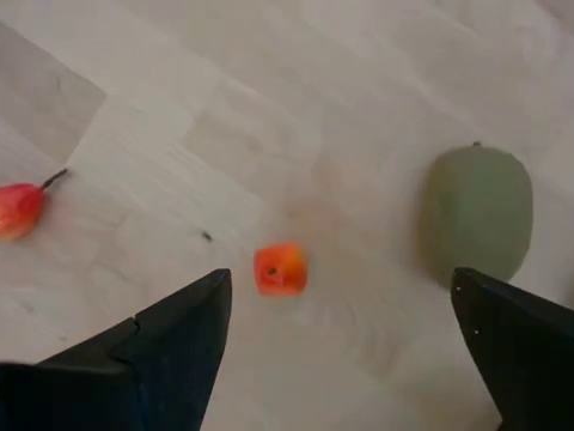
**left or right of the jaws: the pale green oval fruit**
right

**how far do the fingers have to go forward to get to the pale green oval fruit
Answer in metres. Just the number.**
0.080

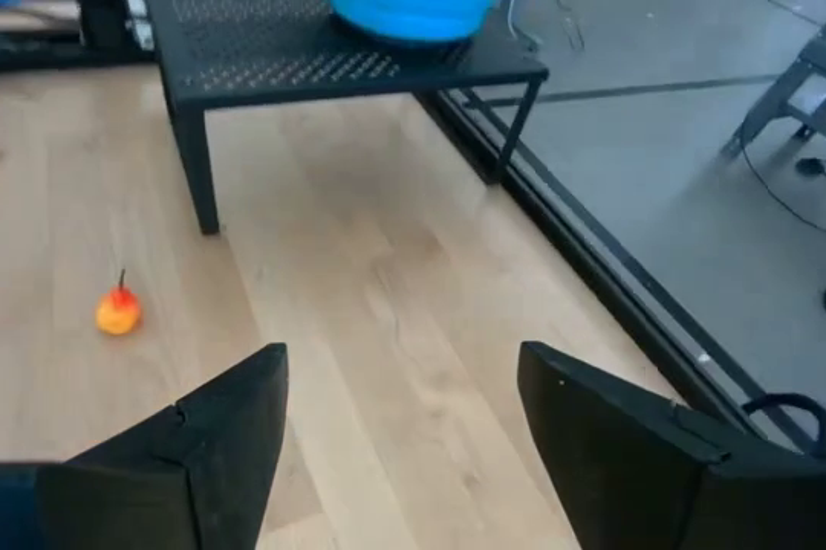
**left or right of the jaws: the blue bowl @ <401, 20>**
right

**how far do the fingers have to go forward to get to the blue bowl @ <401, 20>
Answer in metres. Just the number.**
0.345

